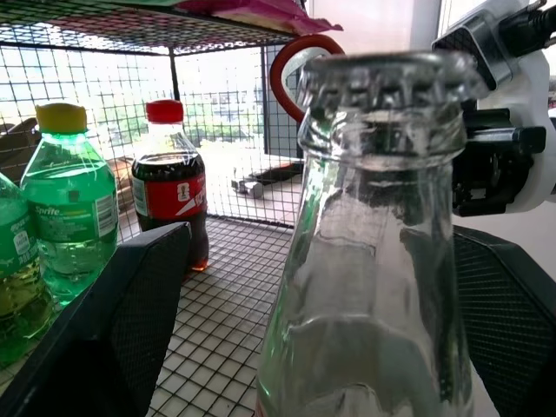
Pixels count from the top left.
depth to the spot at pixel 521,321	6.5 cm
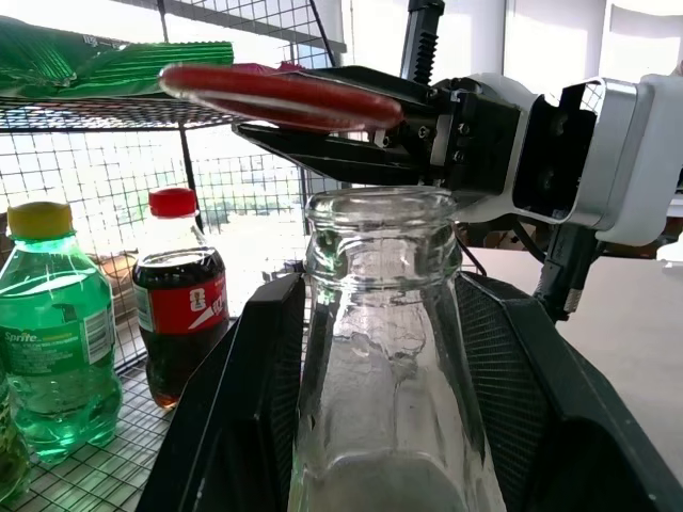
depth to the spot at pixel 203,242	30.0 cm
